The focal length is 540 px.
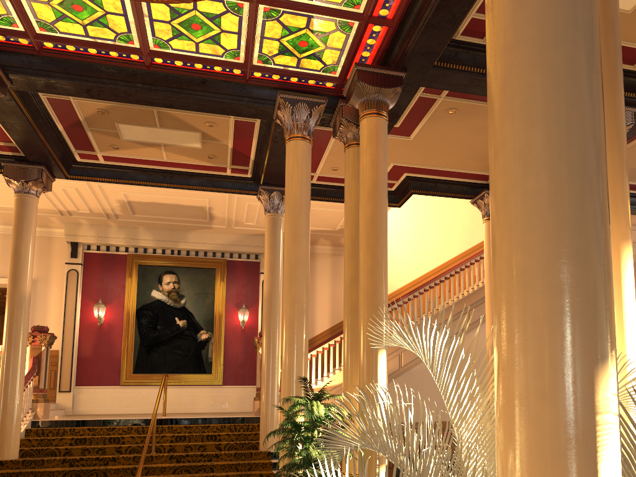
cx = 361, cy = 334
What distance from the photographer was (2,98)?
721 cm

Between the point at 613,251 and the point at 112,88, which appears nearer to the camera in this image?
the point at 613,251

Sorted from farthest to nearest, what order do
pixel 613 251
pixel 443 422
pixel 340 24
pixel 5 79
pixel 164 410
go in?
pixel 443 422 → pixel 164 410 → pixel 5 79 → pixel 340 24 → pixel 613 251

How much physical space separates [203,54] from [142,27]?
2.53 feet

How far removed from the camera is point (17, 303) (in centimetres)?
902

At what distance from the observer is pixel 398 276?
1638cm

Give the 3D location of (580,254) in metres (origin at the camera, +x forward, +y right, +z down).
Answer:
(1.50, 0.61, -0.22)

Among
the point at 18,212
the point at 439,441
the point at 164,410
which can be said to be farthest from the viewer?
the point at 164,410

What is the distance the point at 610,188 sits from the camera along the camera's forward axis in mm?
2576

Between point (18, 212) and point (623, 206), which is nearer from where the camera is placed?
point (623, 206)

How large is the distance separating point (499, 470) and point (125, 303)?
1410 cm

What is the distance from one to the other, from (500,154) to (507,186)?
0.11 meters

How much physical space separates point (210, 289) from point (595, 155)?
13.9 metres

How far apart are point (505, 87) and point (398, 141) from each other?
7.97m

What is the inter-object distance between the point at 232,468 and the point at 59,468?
8.99ft

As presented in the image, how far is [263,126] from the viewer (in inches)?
336

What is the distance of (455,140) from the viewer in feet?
30.0

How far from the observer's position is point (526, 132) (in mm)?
1576

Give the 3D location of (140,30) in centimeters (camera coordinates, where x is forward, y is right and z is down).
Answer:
(625, -259, -352)

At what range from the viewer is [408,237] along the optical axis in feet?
54.5

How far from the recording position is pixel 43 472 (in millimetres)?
8534

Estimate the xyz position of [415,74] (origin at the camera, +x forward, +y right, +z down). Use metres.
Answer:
(6.76, 0.64, -3.26)

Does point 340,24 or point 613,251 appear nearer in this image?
point 613,251
